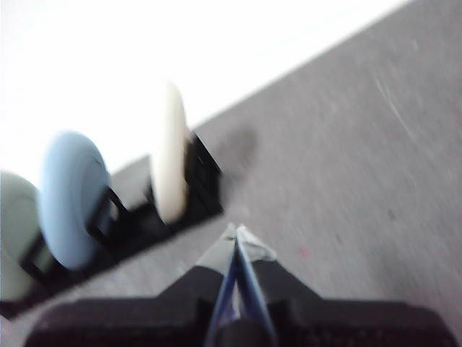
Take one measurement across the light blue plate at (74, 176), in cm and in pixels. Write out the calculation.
Physical size ≈ 18.2 cm
Edge pixels: (60, 263), (83, 136)
Size in the image = √((83 − 60)² + (263 − 136)²) = 129 px
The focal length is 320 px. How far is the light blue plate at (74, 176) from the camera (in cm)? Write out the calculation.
Depth = focal length × physical size ÷ size in the image = 320 × 18.2 ÷ 129 = 45.1 cm
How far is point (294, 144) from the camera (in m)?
0.49
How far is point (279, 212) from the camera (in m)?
0.39
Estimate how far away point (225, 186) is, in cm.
50.5
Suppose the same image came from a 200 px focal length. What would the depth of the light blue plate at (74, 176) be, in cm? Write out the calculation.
Depth = focal length × physical size ÷ size in the image = 200 × 18.2 ÷ 129 = 28.2 cm
